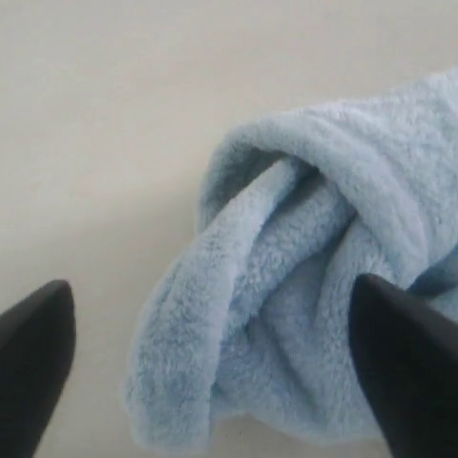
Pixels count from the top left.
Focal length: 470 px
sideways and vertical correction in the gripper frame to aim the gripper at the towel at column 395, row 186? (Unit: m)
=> Right: 0.063 m and up: 0.020 m
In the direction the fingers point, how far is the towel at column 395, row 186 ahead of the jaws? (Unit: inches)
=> 2.3 in
